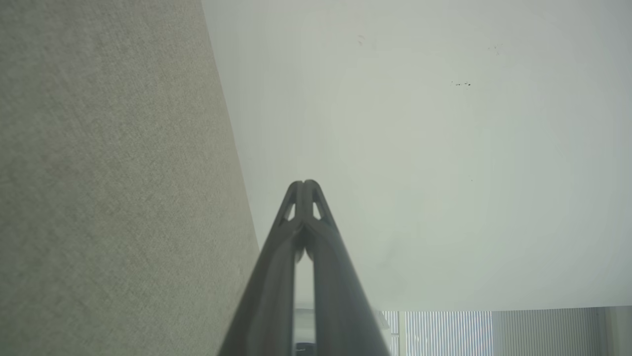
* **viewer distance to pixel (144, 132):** 17.8 cm
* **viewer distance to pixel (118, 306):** 15.7 cm
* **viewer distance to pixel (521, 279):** 88.2 cm
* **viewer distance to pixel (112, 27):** 14.8 cm
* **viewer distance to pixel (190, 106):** 24.5 cm
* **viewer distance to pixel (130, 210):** 16.7 cm
